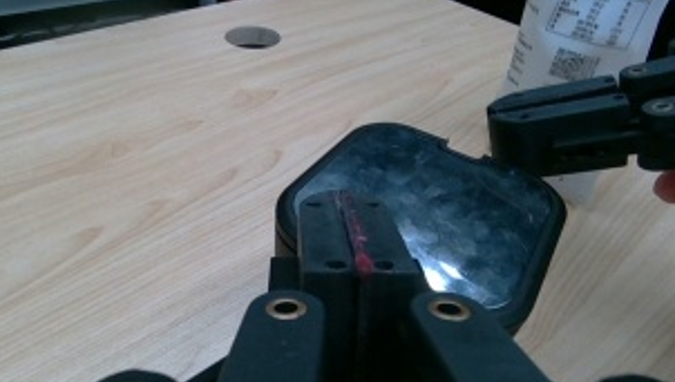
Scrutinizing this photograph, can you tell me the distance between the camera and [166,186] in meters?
0.267

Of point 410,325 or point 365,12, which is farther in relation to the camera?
point 365,12

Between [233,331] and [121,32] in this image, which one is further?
[121,32]

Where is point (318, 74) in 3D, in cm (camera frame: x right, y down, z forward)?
(-1.6, -9.3, 39.1)

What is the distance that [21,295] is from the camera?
0.200 meters

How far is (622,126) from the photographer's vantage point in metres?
0.158

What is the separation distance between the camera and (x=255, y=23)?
1.496ft

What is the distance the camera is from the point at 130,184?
26.4 centimetres

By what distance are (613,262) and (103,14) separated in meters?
1.644

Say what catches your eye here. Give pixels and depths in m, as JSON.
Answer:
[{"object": "lid", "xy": [454, 206], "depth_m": 0.145}]

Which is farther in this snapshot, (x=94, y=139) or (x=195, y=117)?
(x=195, y=117)

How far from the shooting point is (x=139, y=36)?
41.0 centimetres

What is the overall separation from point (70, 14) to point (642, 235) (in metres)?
1.632

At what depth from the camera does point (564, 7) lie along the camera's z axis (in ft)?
0.850

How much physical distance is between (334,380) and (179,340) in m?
0.134

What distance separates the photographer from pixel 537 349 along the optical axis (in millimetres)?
217

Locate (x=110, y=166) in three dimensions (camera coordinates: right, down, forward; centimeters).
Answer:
(-13.3, -1.5, 27.4)
